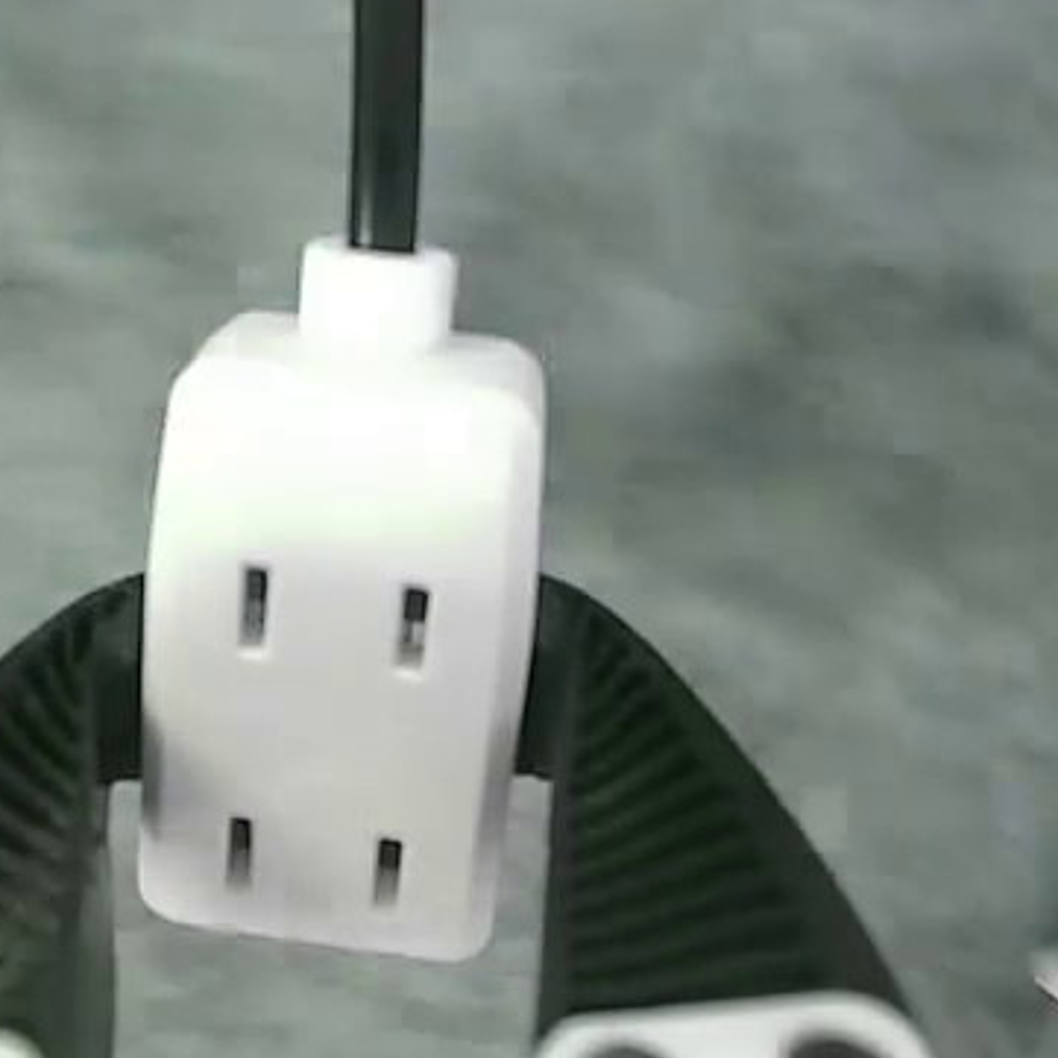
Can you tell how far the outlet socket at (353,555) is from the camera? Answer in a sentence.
That's 102 mm.
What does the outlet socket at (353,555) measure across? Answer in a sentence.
My estimate is 31 mm.
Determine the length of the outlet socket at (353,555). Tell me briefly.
About 58 mm, I think.
